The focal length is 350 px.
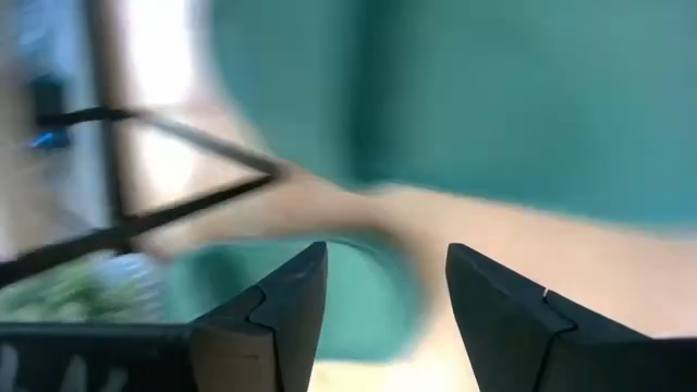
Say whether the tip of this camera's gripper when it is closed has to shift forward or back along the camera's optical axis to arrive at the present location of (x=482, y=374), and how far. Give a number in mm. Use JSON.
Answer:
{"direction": "back", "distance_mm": 30}

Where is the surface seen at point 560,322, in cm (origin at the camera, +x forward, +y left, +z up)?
(6.1, -3.7, -2.2)

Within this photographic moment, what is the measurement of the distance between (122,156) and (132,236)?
0.20 m

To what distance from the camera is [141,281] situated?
1.047ft

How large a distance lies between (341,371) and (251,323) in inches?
7.83

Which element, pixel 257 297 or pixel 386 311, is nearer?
pixel 257 297

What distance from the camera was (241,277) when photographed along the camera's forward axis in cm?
24.6

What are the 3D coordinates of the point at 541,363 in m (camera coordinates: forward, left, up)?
(0.059, -0.032, -0.028)

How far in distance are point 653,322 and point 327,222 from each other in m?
0.16

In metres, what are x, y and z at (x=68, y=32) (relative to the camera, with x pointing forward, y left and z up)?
(0.317, 0.258, 0.152)

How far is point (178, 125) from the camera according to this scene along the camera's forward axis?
26.9 cm

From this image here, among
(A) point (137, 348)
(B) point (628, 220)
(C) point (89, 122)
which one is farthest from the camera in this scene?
(C) point (89, 122)

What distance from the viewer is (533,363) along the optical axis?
6.1 cm

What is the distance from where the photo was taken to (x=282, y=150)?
0.711 ft

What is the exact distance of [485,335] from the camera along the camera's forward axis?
0.08 m

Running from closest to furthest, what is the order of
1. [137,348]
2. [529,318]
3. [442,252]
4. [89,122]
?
[137,348]
[529,318]
[442,252]
[89,122]

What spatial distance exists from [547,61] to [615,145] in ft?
0.13

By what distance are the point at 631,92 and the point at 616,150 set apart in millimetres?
21

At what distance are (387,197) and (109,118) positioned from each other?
11.26 inches

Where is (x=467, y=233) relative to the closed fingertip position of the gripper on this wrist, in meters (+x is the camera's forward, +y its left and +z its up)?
(0.059, -0.046, 0.003)

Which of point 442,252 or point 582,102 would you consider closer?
point 582,102

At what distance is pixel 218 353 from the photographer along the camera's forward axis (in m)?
0.04

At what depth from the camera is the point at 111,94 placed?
0.31 meters

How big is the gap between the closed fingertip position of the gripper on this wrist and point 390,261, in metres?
0.08

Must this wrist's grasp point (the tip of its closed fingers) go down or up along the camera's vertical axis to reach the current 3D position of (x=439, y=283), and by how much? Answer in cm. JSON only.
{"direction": "down", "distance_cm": 2.5}

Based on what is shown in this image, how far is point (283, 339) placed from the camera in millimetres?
65

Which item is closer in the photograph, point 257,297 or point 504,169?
point 257,297
